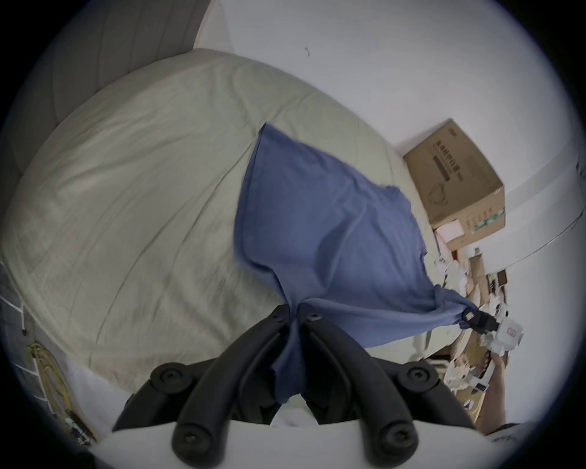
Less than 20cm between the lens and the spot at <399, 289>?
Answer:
no
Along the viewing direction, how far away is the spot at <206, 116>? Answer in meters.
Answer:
0.272m
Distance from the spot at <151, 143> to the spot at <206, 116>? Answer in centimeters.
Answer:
13.1cm
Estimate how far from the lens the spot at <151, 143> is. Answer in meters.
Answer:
0.197m
